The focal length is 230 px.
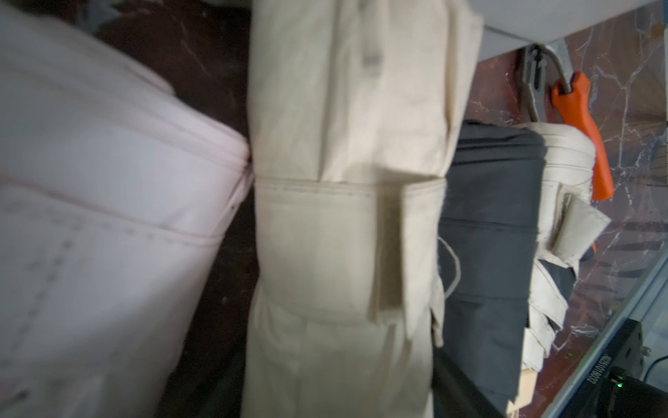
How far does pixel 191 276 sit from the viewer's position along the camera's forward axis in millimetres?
60

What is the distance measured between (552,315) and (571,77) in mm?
165

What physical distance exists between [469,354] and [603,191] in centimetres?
22.1

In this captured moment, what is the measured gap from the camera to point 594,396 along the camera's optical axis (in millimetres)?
237

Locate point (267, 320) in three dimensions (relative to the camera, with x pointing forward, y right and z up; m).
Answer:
(0.063, -0.018, -0.029)

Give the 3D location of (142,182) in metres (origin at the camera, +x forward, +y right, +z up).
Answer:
(0.046, -0.038, 0.005)

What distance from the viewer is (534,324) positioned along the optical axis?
13.2 centimetres

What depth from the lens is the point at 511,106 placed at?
168 millimetres

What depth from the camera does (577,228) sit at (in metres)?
0.122

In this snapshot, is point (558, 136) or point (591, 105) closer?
point (558, 136)

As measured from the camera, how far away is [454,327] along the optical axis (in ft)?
0.319

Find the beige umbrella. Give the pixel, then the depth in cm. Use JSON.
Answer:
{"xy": [346, 216], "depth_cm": 5.4}

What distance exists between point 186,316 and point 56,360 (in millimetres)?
24

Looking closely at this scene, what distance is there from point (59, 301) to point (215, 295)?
0.054m

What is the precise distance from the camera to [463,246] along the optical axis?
0.097 m

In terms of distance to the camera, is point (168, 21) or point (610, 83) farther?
point (610, 83)

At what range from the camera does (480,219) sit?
9.7 cm

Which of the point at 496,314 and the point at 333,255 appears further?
the point at 496,314
